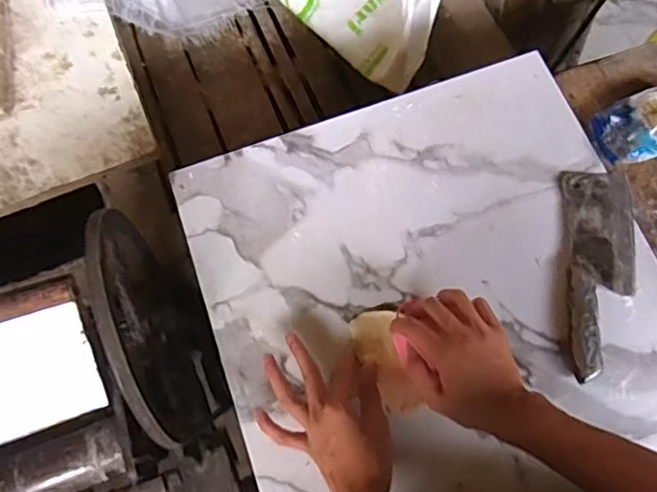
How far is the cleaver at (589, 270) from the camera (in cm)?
66.3
